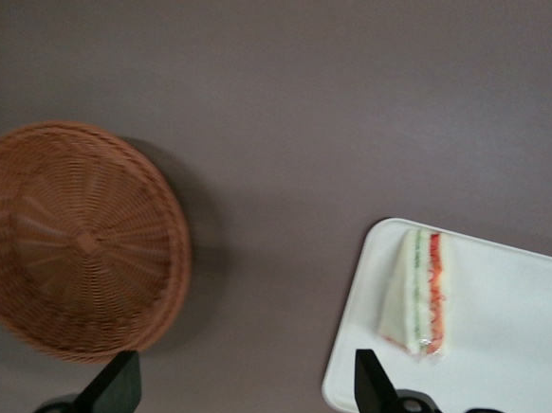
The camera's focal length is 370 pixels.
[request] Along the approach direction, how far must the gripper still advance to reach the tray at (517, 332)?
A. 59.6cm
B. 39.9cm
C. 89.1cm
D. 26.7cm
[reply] D. 26.7cm
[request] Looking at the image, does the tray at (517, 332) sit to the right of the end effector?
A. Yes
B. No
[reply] A. Yes
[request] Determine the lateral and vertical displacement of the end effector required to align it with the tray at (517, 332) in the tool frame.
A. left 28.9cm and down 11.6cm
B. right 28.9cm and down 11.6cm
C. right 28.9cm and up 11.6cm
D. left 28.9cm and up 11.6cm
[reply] B. right 28.9cm and down 11.6cm
